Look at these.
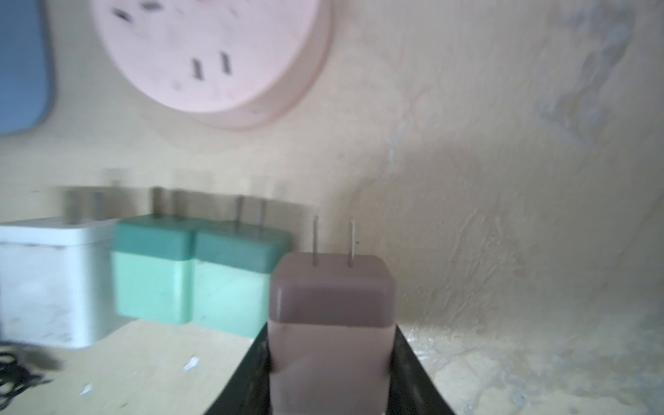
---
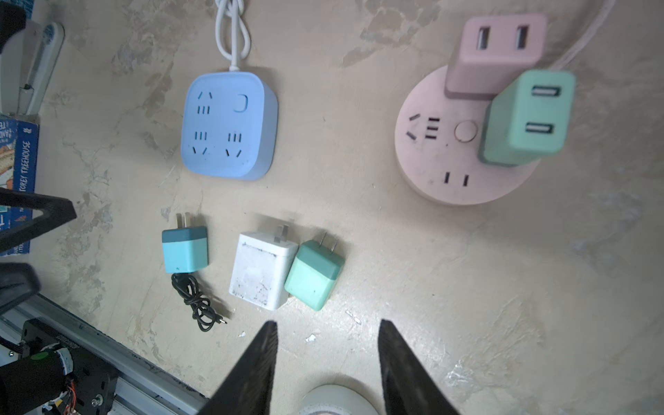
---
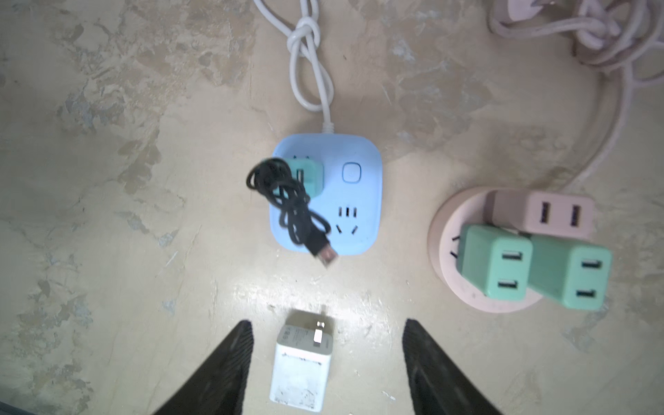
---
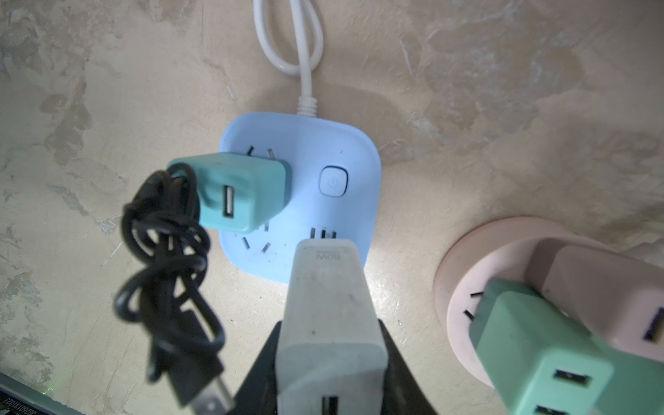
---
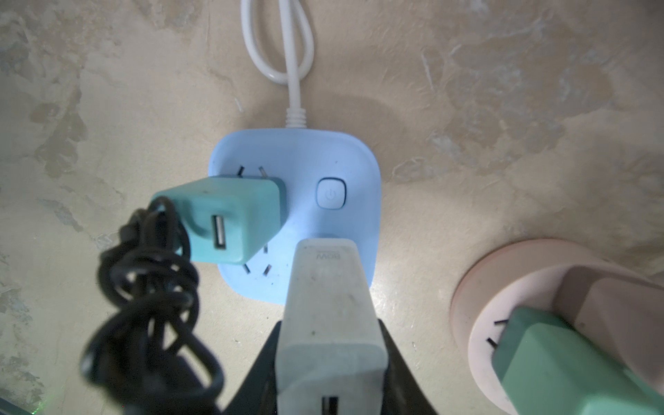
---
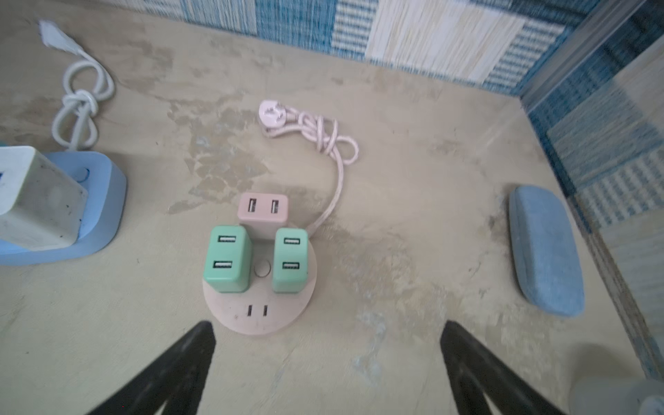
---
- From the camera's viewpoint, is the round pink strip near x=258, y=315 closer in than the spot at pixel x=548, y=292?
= yep
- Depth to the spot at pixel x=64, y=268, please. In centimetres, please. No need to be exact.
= 21
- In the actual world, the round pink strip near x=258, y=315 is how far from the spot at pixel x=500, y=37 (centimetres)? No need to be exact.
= 57
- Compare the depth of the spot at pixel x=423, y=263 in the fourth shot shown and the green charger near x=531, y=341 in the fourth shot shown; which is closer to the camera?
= green charger near x=531, y=341 in the fourth shot shown
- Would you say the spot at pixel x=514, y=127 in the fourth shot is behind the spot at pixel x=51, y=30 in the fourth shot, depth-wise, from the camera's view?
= nope
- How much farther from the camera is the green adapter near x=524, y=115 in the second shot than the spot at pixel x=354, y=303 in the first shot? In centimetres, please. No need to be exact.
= 5
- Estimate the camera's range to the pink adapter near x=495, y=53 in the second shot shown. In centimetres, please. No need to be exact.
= 13
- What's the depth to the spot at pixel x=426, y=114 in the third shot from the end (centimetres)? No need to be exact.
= 14
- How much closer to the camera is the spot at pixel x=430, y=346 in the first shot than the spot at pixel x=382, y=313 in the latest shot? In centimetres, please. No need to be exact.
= 12
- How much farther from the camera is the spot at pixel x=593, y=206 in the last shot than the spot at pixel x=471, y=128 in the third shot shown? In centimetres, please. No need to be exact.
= 15
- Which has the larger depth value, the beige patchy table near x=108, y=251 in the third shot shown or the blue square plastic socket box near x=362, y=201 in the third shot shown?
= beige patchy table
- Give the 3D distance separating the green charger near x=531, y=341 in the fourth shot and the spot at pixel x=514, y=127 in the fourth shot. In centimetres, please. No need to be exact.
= 11
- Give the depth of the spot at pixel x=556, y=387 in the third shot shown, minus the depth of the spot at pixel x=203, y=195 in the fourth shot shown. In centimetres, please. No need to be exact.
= 14
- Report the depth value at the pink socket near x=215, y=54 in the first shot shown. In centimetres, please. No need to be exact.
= 10
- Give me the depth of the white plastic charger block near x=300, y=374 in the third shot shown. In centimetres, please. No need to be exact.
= 22
